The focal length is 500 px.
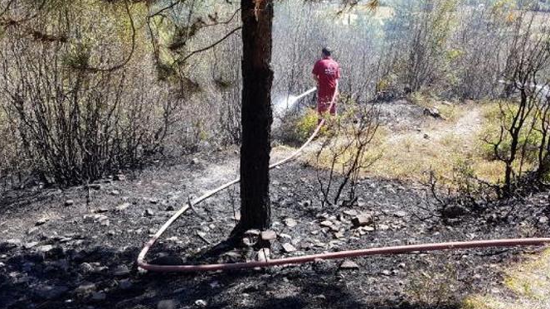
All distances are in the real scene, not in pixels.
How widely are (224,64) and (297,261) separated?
617cm

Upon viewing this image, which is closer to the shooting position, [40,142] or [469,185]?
[469,185]

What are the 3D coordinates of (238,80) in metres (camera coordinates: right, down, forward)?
(-0.64, -1.30, 8.73)

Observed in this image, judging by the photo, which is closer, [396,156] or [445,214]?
[445,214]

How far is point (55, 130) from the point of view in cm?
654

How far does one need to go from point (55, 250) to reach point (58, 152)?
7.83 feet

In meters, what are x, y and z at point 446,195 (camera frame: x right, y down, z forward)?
(1.93, 0.46, 5.58)

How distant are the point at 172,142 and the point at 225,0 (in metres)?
4.68

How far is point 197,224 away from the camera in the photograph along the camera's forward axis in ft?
14.6

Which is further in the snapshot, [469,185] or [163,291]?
[469,185]

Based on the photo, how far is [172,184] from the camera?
589 centimetres

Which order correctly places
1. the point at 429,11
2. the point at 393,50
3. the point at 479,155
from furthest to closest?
the point at 393,50, the point at 429,11, the point at 479,155

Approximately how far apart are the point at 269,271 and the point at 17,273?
1.94 m

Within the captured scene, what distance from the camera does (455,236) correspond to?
3926 mm

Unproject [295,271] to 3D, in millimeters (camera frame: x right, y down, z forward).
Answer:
(142, 802, 3422)

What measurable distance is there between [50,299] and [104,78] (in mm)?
3332

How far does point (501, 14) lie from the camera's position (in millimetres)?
12905

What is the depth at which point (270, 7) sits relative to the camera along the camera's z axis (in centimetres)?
338

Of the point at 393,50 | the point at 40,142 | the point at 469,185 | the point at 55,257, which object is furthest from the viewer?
the point at 393,50

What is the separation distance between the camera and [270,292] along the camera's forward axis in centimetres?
317

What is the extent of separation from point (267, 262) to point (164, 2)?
195 cm

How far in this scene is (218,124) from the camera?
921 cm

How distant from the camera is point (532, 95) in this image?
15.0 ft
